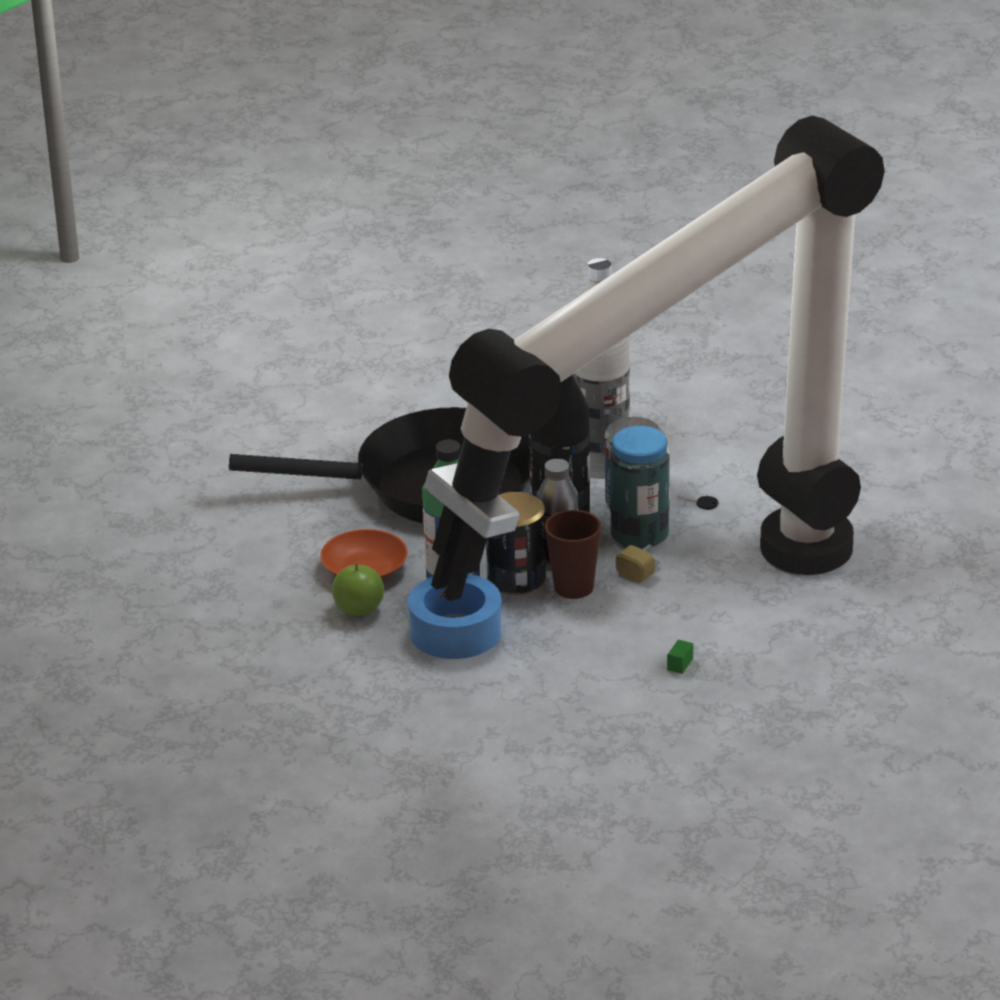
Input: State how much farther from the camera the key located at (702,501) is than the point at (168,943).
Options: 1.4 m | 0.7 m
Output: 0.7 m
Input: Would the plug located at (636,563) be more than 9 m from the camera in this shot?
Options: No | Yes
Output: No
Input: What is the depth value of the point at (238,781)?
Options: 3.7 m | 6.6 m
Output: 3.7 m
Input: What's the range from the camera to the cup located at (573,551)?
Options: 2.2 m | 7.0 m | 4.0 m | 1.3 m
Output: 4.0 m
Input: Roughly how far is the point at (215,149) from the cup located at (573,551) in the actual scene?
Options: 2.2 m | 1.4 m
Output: 1.4 m
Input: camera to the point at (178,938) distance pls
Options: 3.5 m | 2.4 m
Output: 3.5 m
